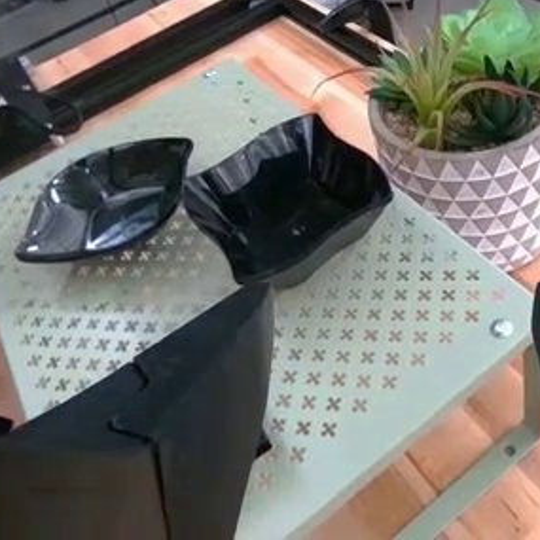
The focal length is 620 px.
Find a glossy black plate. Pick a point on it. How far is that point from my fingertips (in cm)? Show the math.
Where the fingertips would meet: pixel (414, 304), depth ≈ 10.9 cm
Glossy black plate: pixel (287, 201), depth ≈ 33.6 cm
Ahead = object depth - fingertip depth = 33.6 - 10.9 = 22.7 cm
Right of the fingertips ≈ -4.7 cm
Down from the fingertips ≈ -1.7 cm
Distance = √(ahead² + right² + down²) = √(22.7² + (-4.7)² + (-1.7)²) = 23.2 cm
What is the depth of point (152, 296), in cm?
32.0
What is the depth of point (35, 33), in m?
2.838
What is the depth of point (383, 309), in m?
0.288
